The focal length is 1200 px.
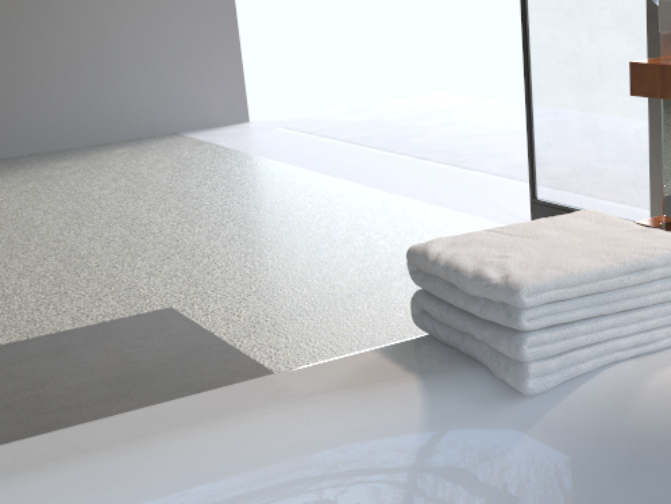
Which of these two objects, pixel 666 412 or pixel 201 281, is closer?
pixel 666 412

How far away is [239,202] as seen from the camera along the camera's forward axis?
207 inches

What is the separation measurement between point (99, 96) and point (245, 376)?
4.53 m

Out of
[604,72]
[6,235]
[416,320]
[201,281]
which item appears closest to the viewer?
[416,320]

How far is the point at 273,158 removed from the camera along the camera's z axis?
6271 mm

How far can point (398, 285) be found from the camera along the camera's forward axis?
3743 mm

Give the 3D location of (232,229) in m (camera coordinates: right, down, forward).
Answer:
(-0.40, -0.09, 4.75)

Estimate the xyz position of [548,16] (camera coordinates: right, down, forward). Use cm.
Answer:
(120, -132, 671)

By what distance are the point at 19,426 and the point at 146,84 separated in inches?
186

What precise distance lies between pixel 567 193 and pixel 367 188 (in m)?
4.34

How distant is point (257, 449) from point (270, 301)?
7.62 ft

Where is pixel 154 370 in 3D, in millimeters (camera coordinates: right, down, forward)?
(-471, 313, 3182)

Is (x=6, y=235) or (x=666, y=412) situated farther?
(x=6, y=235)

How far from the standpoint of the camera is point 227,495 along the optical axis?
53.2 inches

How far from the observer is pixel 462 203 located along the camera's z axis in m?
4.82

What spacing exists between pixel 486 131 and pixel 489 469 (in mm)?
5218

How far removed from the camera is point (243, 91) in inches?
302

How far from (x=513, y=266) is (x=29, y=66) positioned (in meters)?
6.01

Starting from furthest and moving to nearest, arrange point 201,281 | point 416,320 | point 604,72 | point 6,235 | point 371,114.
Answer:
point 371,114, point 604,72, point 6,235, point 201,281, point 416,320

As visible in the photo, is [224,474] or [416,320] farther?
[416,320]

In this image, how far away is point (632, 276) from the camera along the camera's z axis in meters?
1.45

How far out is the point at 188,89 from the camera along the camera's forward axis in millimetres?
7504

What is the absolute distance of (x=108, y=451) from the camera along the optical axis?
136 centimetres
